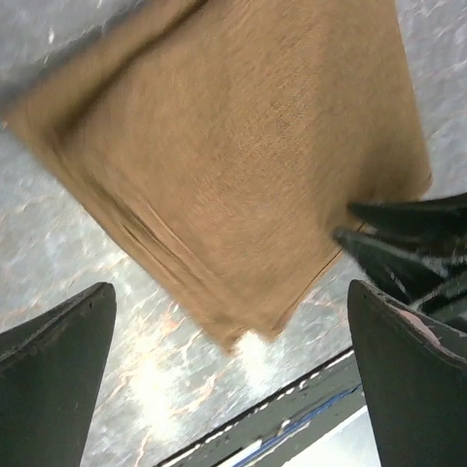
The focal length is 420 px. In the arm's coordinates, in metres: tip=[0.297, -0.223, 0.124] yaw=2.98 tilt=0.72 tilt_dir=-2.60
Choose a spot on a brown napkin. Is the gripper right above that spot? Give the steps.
Brown napkin: pixel (226, 122)
Going straight down, the gripper lands at: (116, 195)
Error right in the image ≈ 0.073 m
Error up in the image ≈ 0.032 m
Image right, in the arm's axes = (cos(yaw), sin(yaw)) = (cos(2.98), sin(2.98)) = (-0.987, 0.161)
Image up, in the arm's axes = (-sin(yaw), cos(yaw)) = (-0.161, -0.987)
Move = error right × image right + error up × image up = 0.073 × (-0.987, 0.161) + 0.032 × (-0.161, -0.987) = (-0.077, -0.020) m
Target = tip + move = (0.297, -0.223) + (-0.077, -0.020) = (0.220, -0.243) m
Length of the move = √((-0.077)² + (-0.020)²) = 0.080 m
Lined up (within 0.02 m)? 0.080 ≥ 0.02, so no
